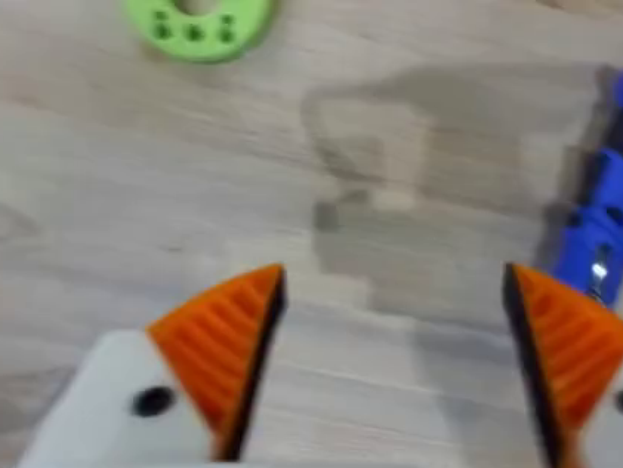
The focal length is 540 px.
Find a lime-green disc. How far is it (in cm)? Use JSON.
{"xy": [209, 37], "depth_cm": 32.7}
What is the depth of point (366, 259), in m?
0.386
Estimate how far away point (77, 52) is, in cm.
34.7
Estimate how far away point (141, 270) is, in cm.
38.3
